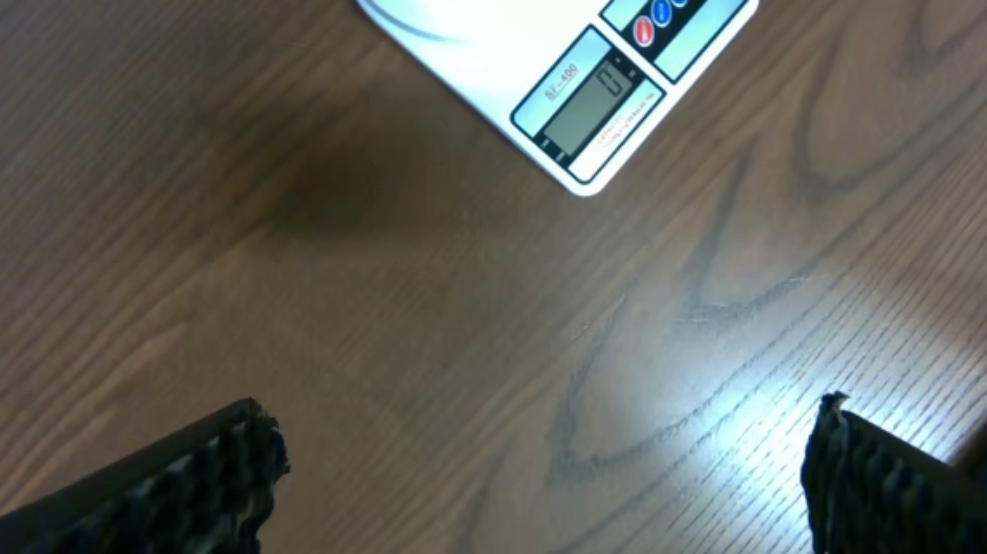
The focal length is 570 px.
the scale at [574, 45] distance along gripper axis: 0.24 m.
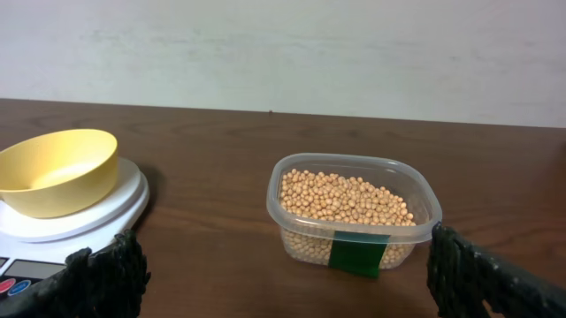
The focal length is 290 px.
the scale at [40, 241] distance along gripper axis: 0.14 m.
